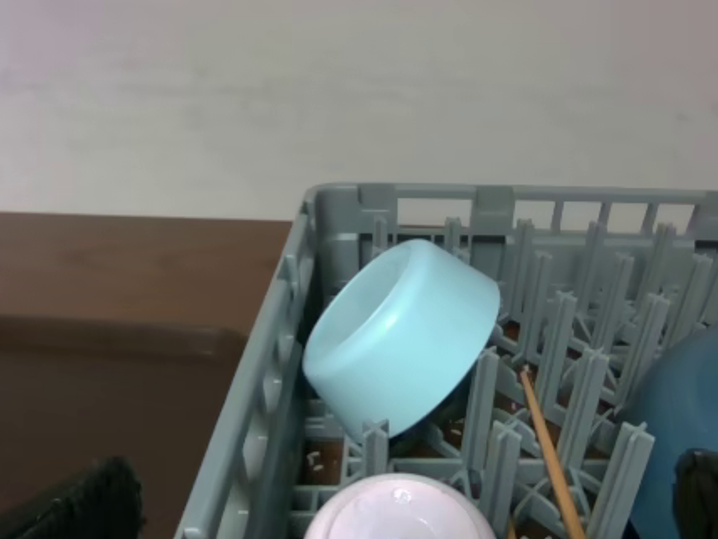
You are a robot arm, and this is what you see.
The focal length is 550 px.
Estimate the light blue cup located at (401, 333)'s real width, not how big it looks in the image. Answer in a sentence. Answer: The estimated width of the light blue cup located at (401, 333) is 10 centimeters.
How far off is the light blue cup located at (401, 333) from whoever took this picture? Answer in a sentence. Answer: In camera coordinates, the light blue cup located at (401, 333) has a depth of 25 centimeters.
